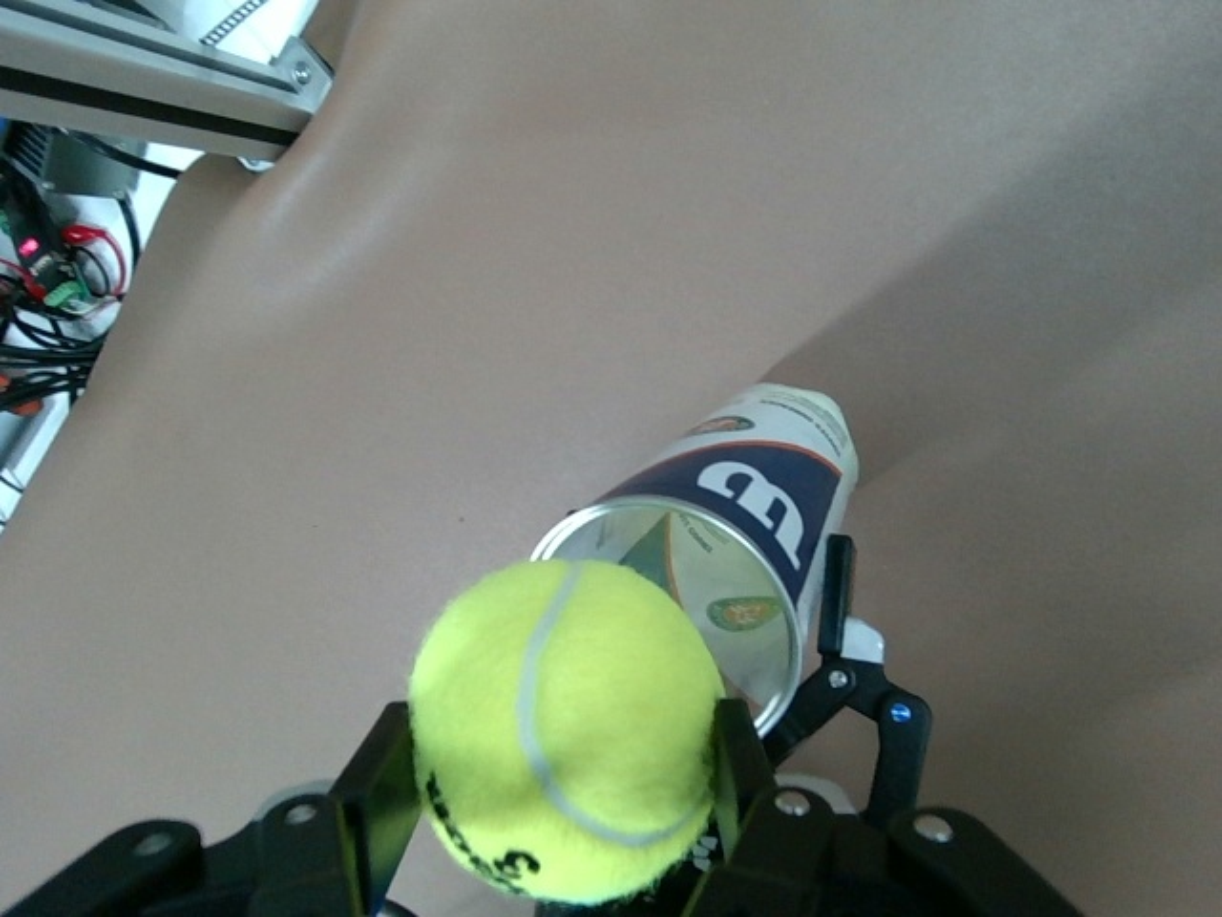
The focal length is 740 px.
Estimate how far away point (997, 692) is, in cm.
36.6
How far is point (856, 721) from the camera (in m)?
0.390
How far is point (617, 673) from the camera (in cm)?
13.5
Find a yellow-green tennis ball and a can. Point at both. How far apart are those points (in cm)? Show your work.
Yellow-green tennis ball: at (566, 686), depth ≈ 13.2 cm
Can: at (728, 520), depth ≈ 18.1 cm
Difference in the image plane ≈ 4.5 cm
Depth difference = 18.1 − 13.2 = 4.9 cm
Total distance = √(difference in the image plane² + depth difference²) = √(4.5² + 4.9²) = 6.7 cm
